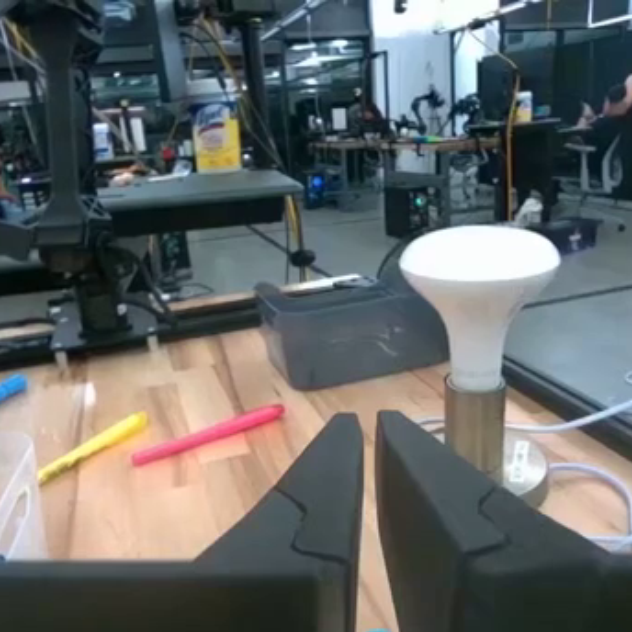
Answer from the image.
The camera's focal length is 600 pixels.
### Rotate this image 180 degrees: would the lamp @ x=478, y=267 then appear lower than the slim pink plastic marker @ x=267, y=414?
Yes

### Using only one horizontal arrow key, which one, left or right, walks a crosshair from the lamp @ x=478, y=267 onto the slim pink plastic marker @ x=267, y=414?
Left

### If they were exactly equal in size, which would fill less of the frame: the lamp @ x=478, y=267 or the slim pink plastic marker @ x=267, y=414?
The slim pink plastic marker

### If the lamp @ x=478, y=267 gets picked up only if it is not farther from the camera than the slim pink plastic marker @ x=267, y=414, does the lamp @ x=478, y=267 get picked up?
Yes

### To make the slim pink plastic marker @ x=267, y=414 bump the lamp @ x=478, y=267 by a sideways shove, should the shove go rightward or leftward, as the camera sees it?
Rightward

